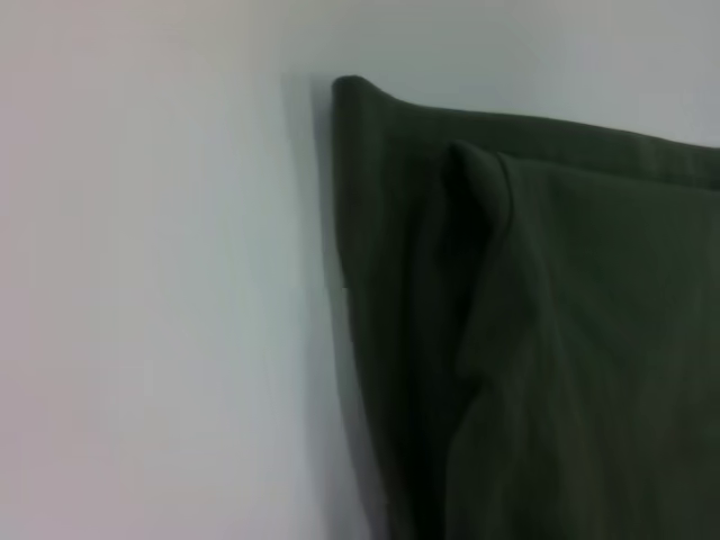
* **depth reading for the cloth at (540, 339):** 20.4cm.
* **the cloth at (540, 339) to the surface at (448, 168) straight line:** 5.9cm.
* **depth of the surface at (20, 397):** 15.0cm.
